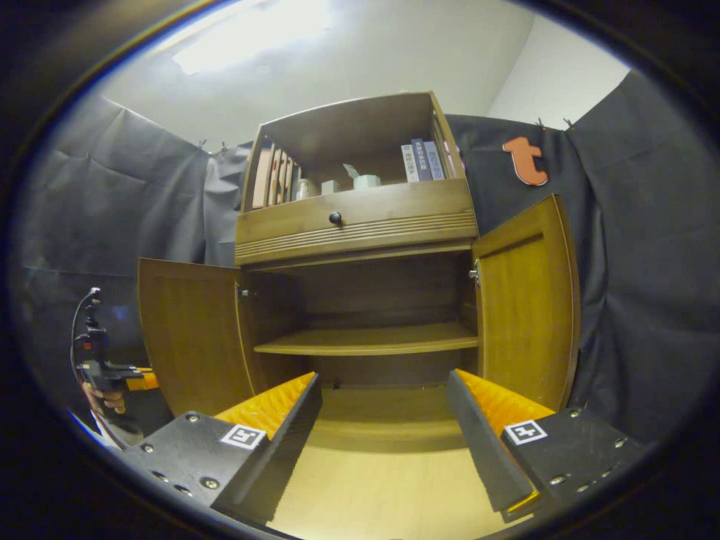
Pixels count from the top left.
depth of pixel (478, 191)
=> approx. 0.819 m
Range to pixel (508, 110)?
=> approx. 1.346 m
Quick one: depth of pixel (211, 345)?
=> approx. 0.419 m
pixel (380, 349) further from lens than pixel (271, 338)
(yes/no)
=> no
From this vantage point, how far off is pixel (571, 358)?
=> approx. 0.136 m
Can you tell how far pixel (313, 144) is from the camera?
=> approx. 0.823 m
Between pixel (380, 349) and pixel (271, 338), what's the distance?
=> approx. 0.335 m
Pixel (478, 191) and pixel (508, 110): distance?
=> approx. 1.554 m
